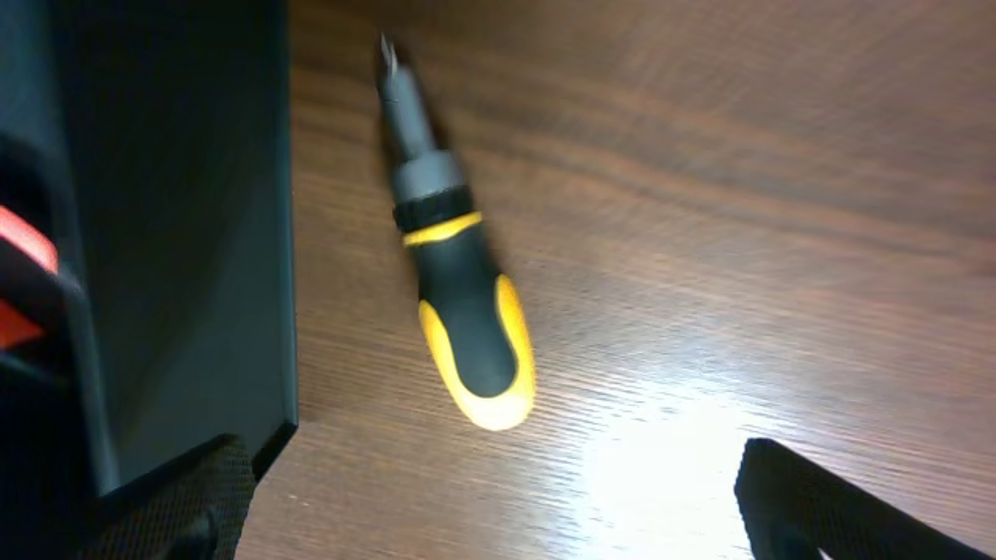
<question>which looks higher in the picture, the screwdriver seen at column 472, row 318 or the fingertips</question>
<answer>the screwdriver seen at column 472, row 318</answer>
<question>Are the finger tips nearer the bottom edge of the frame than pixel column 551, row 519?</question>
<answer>no</answer>
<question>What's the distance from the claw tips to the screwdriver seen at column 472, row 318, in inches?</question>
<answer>2.3</answer>
